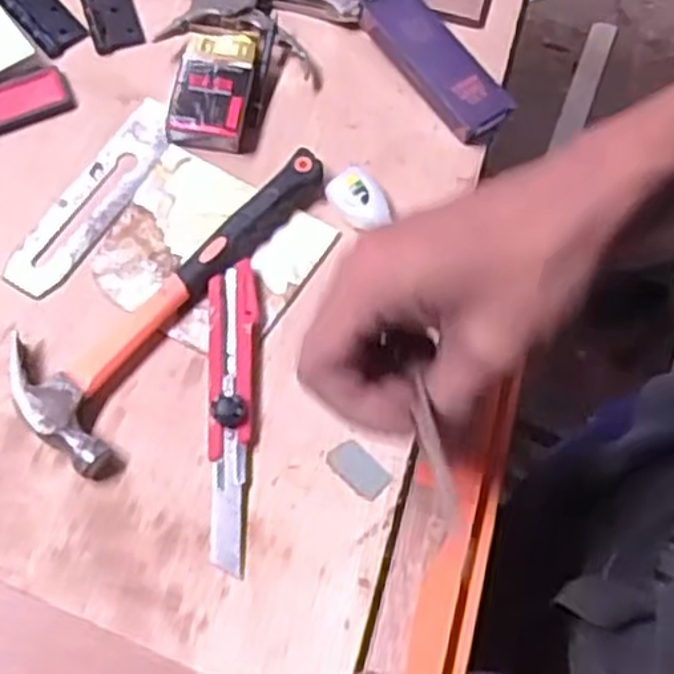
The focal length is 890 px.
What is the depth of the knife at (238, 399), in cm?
57.0
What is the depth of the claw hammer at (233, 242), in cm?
61.2
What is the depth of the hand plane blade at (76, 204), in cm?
65.8
